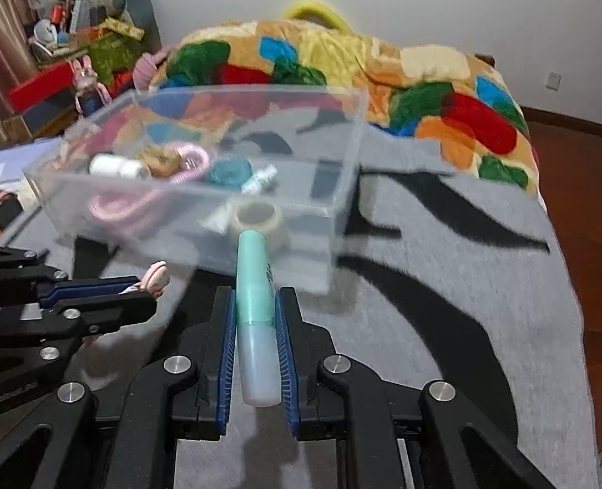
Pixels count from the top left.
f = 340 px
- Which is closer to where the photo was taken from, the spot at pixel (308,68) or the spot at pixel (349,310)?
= spot at pixel (349,310)
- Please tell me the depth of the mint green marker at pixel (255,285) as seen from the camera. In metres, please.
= 0.127
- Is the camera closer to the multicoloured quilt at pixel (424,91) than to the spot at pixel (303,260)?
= no
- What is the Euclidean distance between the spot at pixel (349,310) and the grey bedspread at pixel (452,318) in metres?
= 0.064
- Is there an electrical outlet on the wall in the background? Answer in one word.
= Yes
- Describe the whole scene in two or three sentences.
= A black gripper holds a mint green, pen-like object above a grey and black fabric surface, with part of another gripper at the left. Behind it is a clear plastic container holding several small items, and a colourful patterned blanket lies farther back. Assorted objects, including a small bunny-like figure, are piled up at the upper left.
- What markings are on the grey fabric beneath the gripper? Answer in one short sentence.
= It has large, curving black shapes on it.
